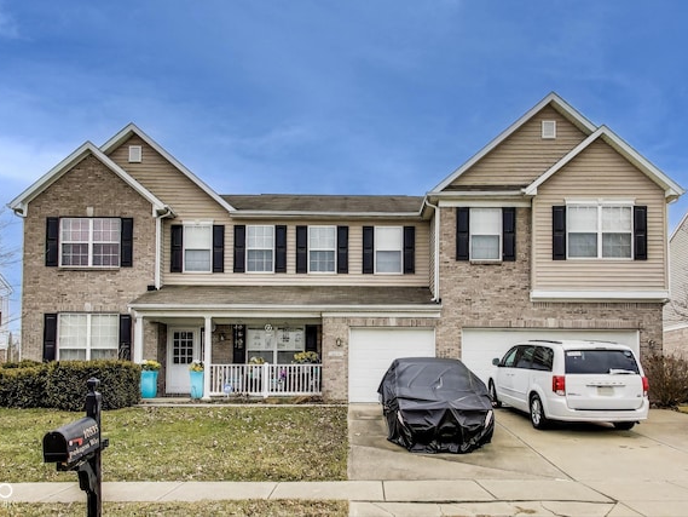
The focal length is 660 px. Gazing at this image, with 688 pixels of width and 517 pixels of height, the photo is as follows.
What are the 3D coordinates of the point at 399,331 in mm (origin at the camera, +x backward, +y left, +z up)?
(-18613, -1561, -2035)

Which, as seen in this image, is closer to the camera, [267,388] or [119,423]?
[119,423]

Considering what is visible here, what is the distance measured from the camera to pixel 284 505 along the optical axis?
317 inches

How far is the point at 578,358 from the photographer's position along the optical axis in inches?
497

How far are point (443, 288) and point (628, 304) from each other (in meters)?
5.04

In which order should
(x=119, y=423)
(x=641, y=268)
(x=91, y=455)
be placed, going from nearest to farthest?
1. (x=91, y=455)
2. (x=119, y=423)
3. (x=641, y=268)

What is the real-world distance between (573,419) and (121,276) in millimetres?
13420

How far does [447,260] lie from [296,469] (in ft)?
31.9

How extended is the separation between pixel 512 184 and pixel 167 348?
453 inches

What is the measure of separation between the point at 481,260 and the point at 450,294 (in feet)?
4.24

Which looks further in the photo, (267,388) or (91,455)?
(267,388)

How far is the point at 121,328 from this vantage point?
1941 cm

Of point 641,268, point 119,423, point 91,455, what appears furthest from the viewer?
point 641,268

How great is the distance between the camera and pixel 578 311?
18135 millimetres

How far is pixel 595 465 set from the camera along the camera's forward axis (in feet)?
34.0

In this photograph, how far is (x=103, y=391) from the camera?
16.5 m

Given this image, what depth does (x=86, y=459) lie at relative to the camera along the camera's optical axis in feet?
20.8

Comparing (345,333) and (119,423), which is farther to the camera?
(345,333)

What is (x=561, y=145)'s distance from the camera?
64.5 ft

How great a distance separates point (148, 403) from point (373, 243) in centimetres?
816

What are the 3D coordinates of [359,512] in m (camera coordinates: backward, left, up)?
(-7.75, -0.18, -2.96)

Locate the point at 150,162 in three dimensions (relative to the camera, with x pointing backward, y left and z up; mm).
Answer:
(-21176, 6153, 3038)

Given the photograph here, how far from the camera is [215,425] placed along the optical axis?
14.2 metres
